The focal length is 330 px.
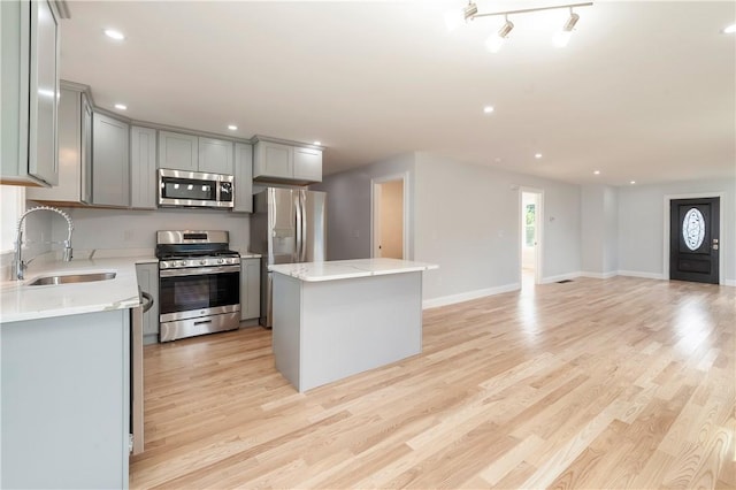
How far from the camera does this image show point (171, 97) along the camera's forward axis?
2941mm

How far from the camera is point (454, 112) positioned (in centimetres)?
329

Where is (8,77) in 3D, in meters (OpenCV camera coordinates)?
(-1.36, -0.63, 1.25)

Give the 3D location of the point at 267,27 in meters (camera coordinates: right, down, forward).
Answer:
(-0.60, -1.30, 1.96)

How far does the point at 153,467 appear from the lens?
1.70 metres

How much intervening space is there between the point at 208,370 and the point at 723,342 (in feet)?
17.3

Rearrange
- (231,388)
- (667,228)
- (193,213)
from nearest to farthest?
(231,388) < (193,213) < (667,228)

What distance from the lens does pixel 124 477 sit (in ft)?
4.69

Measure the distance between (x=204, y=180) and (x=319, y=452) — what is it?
333cm

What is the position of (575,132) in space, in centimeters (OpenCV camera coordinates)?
(249, -134, 396)

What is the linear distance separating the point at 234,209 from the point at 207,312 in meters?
1.30

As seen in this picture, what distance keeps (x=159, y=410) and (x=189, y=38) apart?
2431mm

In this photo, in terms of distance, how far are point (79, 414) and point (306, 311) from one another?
1366mm

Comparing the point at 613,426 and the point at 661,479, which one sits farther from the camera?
the point at 613,426

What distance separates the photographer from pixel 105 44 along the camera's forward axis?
2129 millimetres

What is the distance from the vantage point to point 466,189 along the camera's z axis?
5.65 m

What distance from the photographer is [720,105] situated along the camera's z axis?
3.07m

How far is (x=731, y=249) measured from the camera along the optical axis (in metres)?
7.09

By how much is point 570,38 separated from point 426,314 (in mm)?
3551

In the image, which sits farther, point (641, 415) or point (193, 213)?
point (193, 213)

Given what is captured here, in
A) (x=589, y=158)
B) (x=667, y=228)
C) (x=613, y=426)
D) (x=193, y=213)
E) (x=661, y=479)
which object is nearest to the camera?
(x=661, y=479)

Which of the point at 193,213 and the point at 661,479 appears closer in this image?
the point at 661,479

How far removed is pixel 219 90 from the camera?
2.80 m
